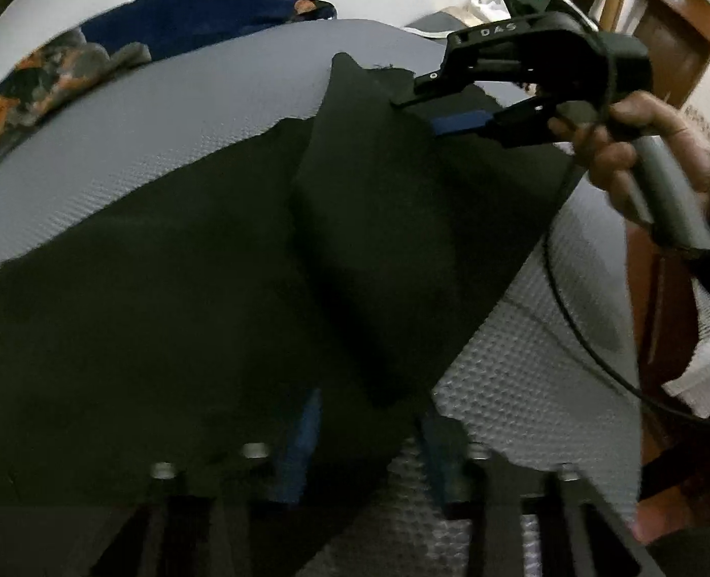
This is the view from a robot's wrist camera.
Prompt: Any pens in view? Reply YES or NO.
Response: NO

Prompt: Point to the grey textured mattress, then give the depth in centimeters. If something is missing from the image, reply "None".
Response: [171, 114], 22 centimeters

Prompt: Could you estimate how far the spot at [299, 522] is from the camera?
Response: I'd estimate 9 centimeters.

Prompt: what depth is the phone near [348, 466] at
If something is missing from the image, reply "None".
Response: None

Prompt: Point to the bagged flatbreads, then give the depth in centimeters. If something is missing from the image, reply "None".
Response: None

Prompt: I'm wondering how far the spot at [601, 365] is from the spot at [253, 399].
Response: About 20 centimeters apart.

